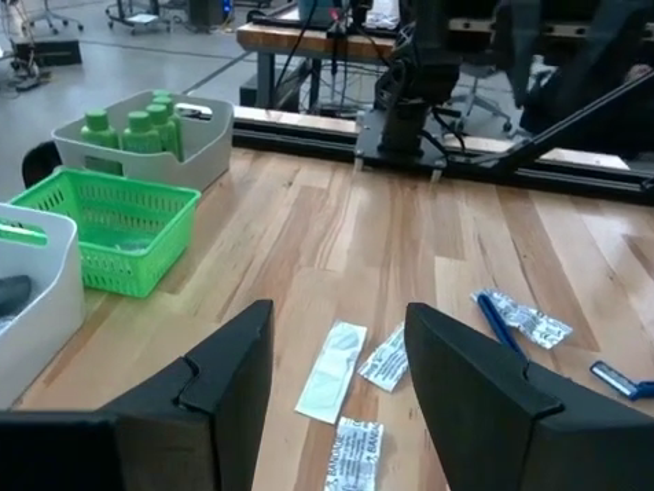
Query: Test: the white packet near (323, 394) width greater than 0.017 meters? Write 1 for yes and 0 for no.
Result: 1
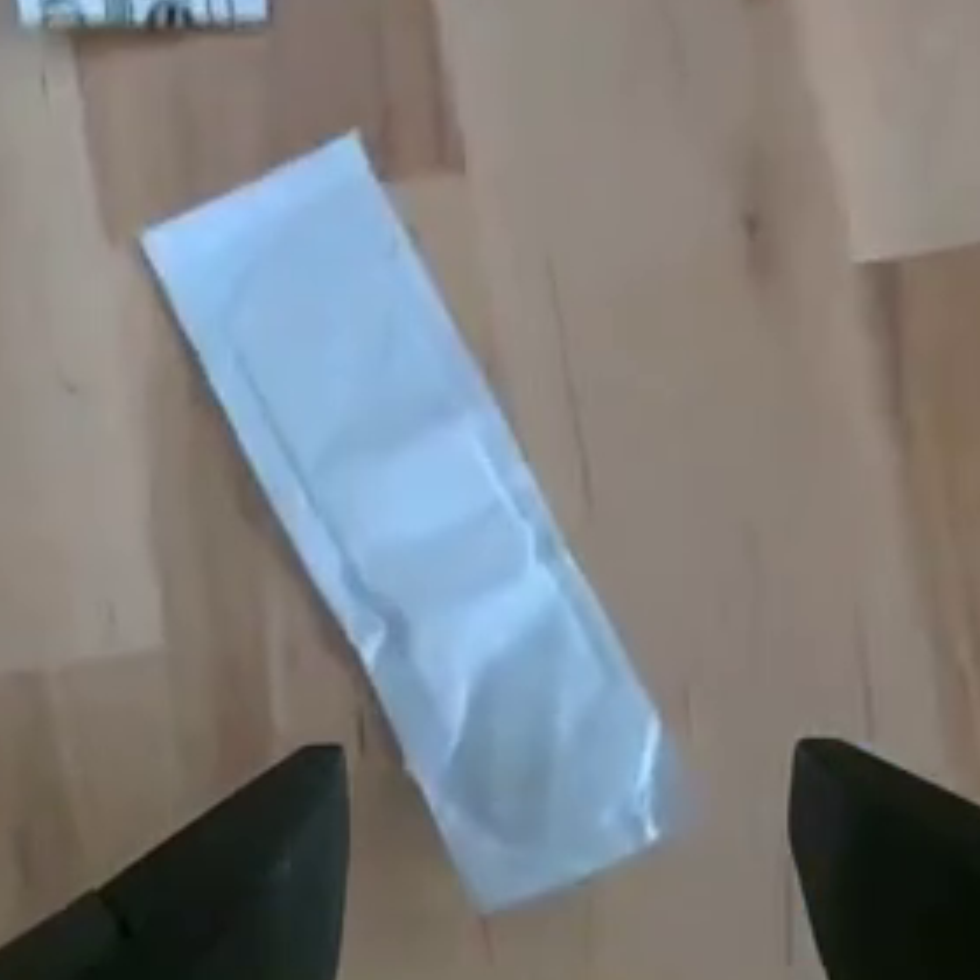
Query: Test: the plain white sachet near (337, 362) width greater than 0.054 meters? Write 1 for yes and 0 for no.
Result: 0
